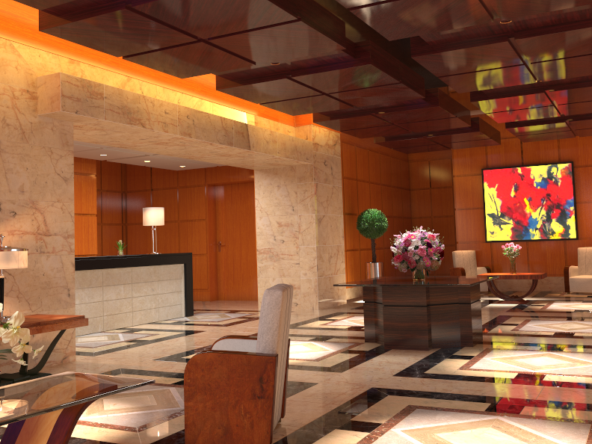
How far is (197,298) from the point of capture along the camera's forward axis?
15.3 meters

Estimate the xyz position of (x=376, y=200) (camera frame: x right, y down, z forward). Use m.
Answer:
(1.97, -0.53, 16.28)

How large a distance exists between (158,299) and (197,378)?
24.8 feet

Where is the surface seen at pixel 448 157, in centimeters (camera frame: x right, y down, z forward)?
(422, -179, 1826)

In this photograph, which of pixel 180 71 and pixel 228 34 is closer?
pixel 228 34

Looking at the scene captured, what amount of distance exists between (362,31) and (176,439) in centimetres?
653

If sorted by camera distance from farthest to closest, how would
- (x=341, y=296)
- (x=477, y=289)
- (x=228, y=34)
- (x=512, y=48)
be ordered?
(x=341, y=296) → (x=477, y=289) → (x=512, y=48) → (x=228, y=34)

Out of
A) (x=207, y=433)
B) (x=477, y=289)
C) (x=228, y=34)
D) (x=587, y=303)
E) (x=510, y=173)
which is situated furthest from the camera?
(x=510, y=173)

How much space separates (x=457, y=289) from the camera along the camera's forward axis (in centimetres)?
769

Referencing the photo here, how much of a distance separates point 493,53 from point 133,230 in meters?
11.0

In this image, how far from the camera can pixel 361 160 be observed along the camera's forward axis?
1554cm

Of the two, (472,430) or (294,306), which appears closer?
(472,430)

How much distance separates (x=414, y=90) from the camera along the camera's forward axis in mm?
9085

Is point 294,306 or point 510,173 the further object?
point 510,173

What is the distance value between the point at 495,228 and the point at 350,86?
8064 millimetres

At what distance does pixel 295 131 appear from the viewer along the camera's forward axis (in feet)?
41.5

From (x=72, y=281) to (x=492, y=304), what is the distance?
7896 mm

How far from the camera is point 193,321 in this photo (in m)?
11.2

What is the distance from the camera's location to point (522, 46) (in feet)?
23.4

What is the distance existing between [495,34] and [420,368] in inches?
140

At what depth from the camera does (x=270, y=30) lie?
20.6ft

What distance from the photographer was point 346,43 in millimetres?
7493

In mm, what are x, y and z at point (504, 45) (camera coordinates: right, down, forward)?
(2229, -1893, 7050)
